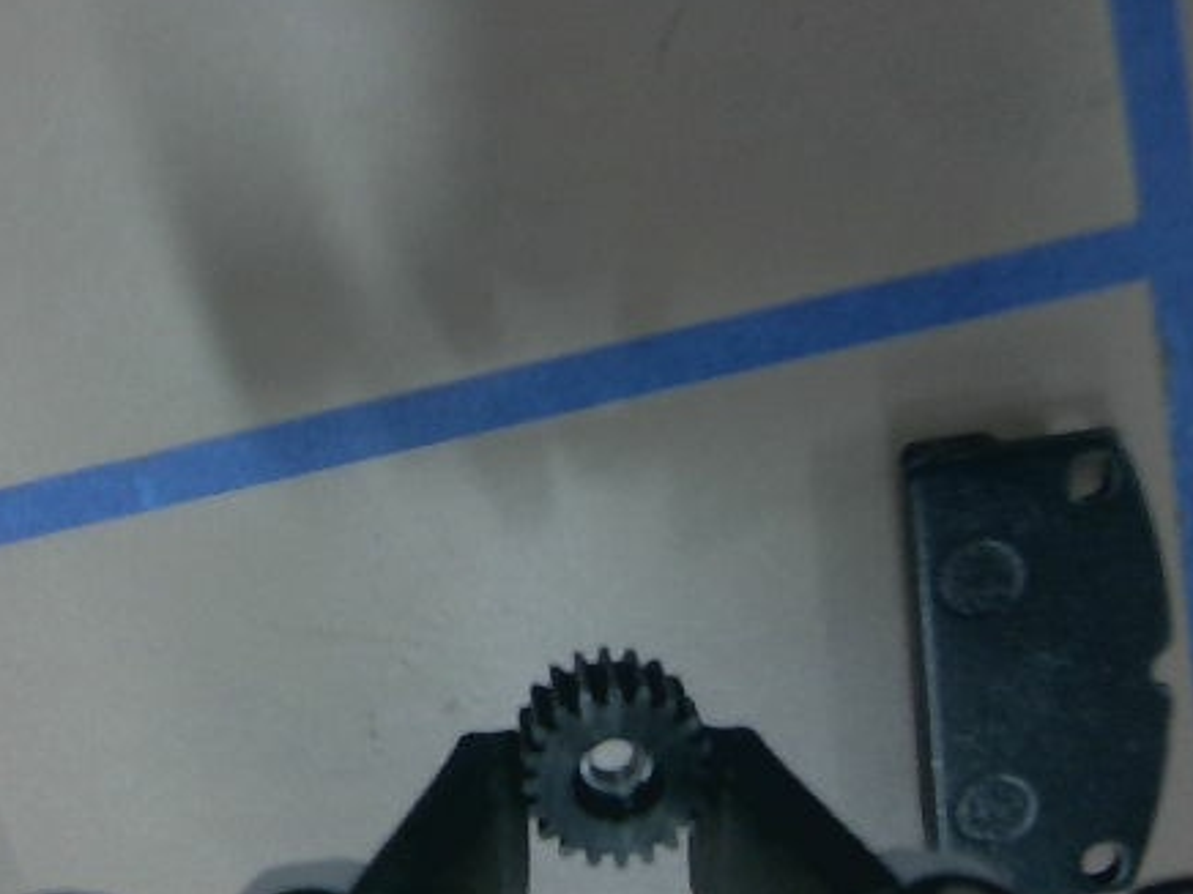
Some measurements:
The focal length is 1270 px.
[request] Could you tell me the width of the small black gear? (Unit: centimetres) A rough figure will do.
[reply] 2 centimetres.
